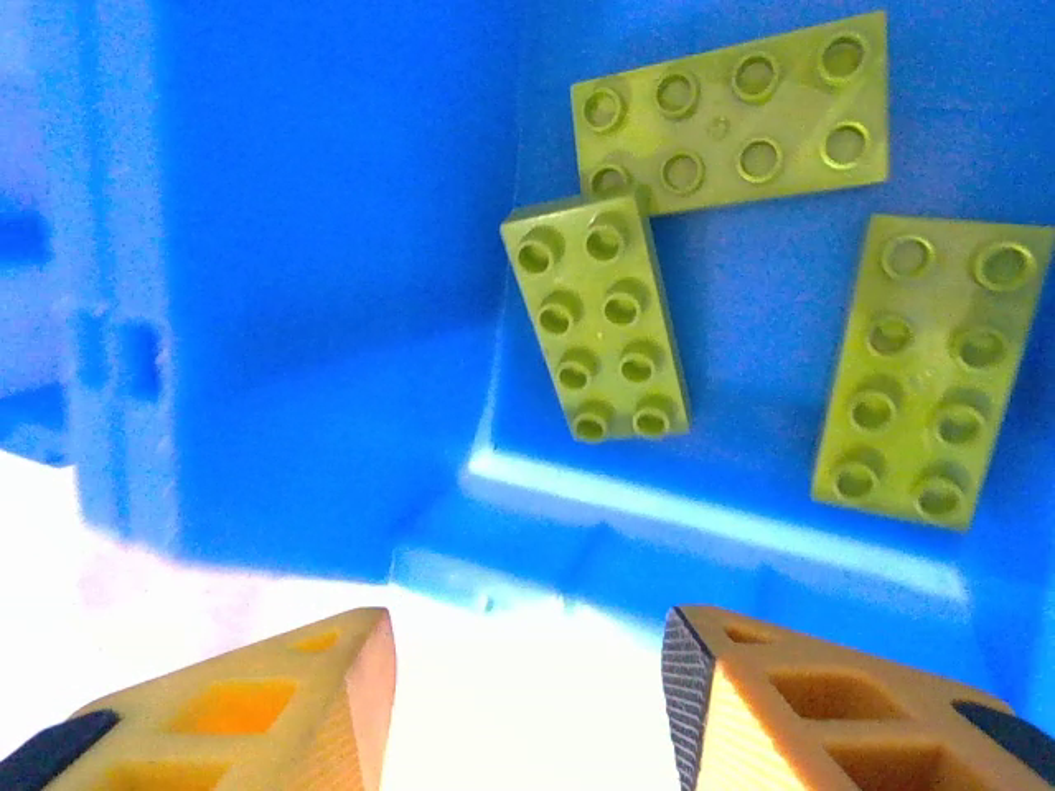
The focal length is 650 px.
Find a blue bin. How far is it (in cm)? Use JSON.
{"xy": [309, 391], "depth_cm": 11.8}
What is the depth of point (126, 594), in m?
0.29
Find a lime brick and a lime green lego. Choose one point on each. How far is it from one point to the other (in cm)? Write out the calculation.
Lime brick: at (581, 251), depth ~ 14.6 cm
Lime green lego: at (778, 116), depth ~ 13.0 cm
Difference in the image plane ~ 4.5 cm
Depth difference = 14.6 - 13.0 = 1.6 cm
Straight-line distance = sqrt(difference in the image plane**2 + depth difference**2) = sqrt(4.5**2 + 1.6**2) = 4.8 cm
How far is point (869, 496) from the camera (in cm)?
14.0
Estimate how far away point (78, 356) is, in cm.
9.5
